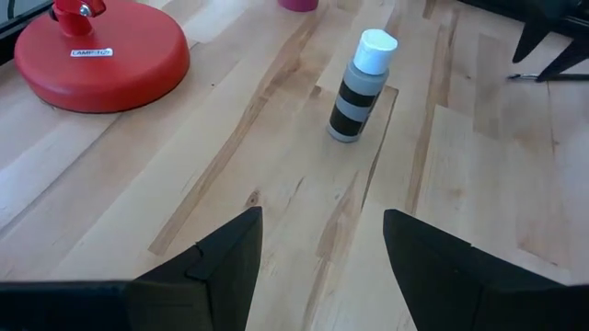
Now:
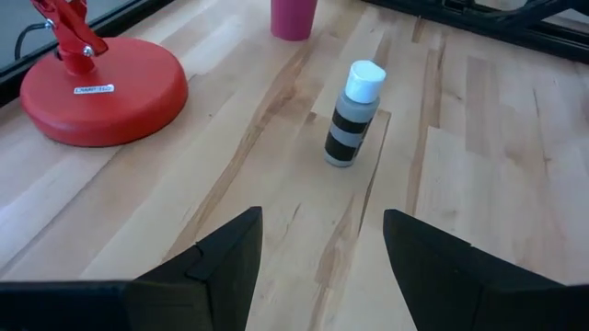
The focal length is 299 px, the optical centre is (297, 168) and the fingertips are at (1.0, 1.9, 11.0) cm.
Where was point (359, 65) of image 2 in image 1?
[370, 32]
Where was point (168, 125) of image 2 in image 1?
[169, 93]
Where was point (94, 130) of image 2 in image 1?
[91, 95]
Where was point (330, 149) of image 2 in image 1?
[335, 123]
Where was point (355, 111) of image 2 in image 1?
[364, 83]
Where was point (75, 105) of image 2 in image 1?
[71, 68]
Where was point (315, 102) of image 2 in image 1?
[320, 75]
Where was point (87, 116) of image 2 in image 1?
[85, 80]
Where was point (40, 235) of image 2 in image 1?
[37, 201]
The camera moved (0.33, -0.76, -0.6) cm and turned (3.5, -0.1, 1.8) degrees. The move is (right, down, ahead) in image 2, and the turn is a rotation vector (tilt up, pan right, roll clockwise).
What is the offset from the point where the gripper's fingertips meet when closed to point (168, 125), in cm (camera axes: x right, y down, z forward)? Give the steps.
Match in image 1: (169, 93)
Lens distortion: small
Corrected for the turn = (169, 93) rotated by (-3.5, 0.1, -1.8) degrees = (169, 116)
Disparity in y = 116 - 125 = -9 px, too small to triangulate
Depth ≈ 29.7 cm
Right of the camera = (x - centre x) × depth / focal length = (168 - 297) × 29.7 / 299 = -12.8 cm
Down from the camera = (y - centre y) × depth / focal length = (125 - 168) × 29.7 / 299 = -4.3 cm
From the fingertips = (right, down, depth) - fingertips = (-12.8, -4.3, 29.7) - (1.0, 1.9, 11.0) = (-13.8, -6.2, 18.7) cm
If I closed now, would that point be between the fingertips? no
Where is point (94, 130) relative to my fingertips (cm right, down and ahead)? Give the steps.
Match in image 1: (91, 95)
Lens distortion: small
Corrected for the turn = (91, 95) rotated by (-3.5, 0.1, -1.8) degrees = (92, 121)
Disparity in y = 121 - 130 = -9 px, too small to triangulate
Depth ≈ 25.8 cm
Right of the camera ≈ -17.7 cm
Down from the camera ≈ -3.3 cm
From the fingertips = (right, down, depth) - fingertips = (-17.7, -3.3, 25.8) - (1.0, 1.9, 11.0) = (-18.7, -5.2, 14.8) cm
If I closed now, would that point be between the fingertips? no
